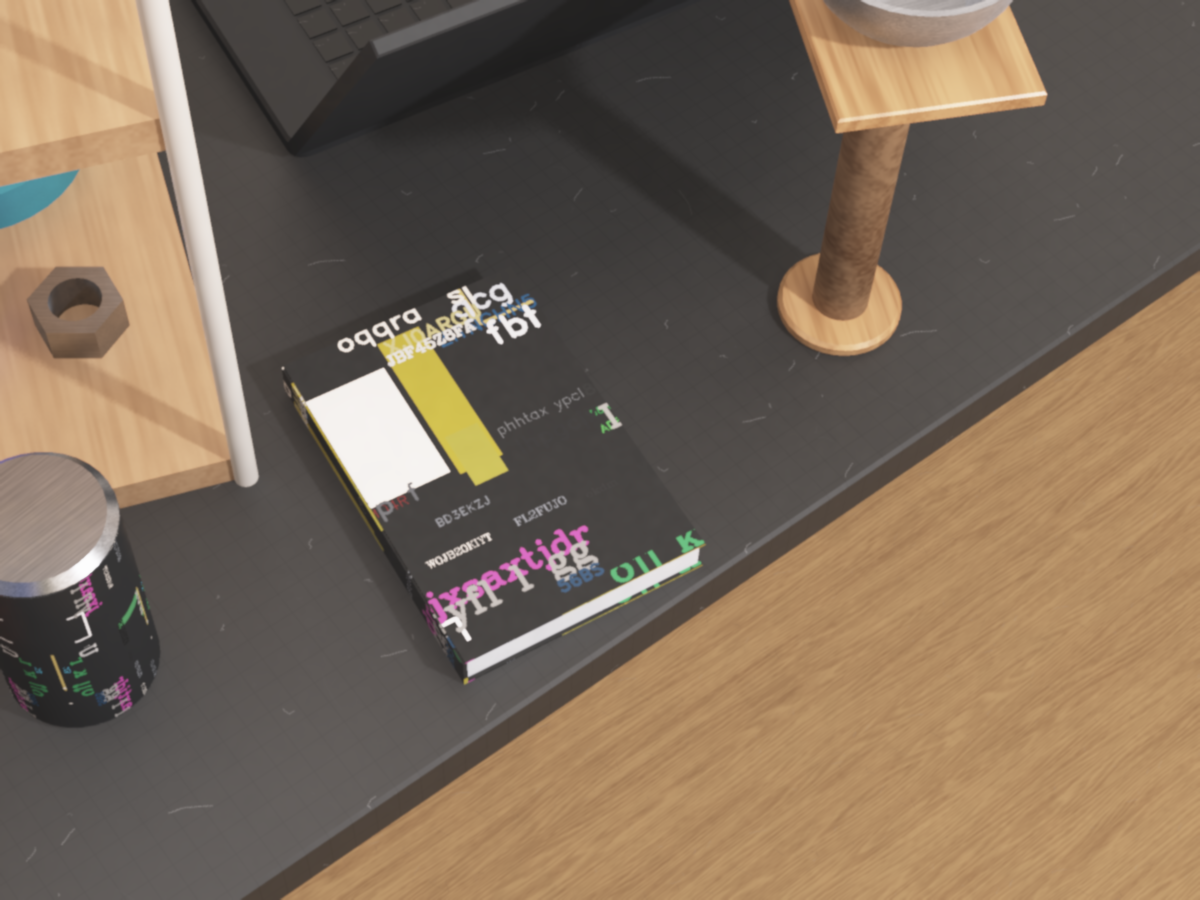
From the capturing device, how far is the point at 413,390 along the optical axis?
3.215 feet

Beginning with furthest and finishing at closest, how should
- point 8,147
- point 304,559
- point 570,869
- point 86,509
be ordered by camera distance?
point 570,869, point 304,559, point 86,509, point 8,147

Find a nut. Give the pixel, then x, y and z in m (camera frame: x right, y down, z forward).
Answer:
[75, 293], at (-0.247, -0.074, 0.995)

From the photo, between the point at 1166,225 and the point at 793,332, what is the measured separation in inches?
8.22

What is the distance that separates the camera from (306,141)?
3.398ft

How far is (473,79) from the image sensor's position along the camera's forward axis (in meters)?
1.076

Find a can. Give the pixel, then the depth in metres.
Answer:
(70,595), 0.811 metres

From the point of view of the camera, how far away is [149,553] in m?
0.950

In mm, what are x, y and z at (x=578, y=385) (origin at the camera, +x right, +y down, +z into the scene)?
(-10, -30, 984)

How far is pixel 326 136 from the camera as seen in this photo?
1.047m

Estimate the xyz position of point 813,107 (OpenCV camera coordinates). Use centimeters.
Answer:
(11.2, -18.0, 111.1)

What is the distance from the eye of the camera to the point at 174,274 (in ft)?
3.329

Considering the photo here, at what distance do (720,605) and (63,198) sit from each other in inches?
40.47

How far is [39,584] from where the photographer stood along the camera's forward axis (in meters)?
0.802

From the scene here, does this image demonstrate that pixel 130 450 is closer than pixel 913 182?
Yes

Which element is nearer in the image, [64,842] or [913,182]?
[64,842]

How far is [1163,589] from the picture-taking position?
1.982m

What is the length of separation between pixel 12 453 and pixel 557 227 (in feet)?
0.948

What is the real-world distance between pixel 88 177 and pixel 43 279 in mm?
65
